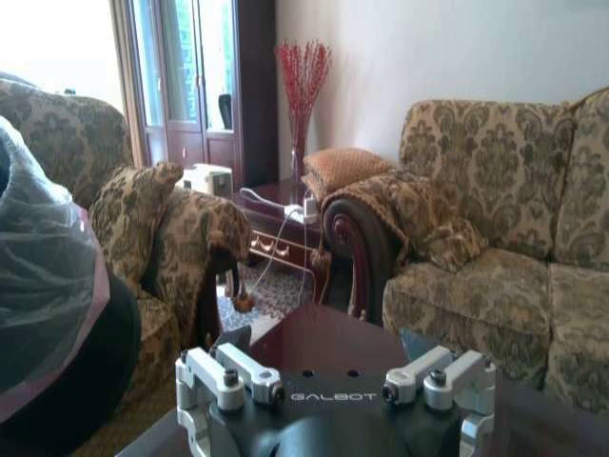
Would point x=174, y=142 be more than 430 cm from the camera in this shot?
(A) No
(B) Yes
A
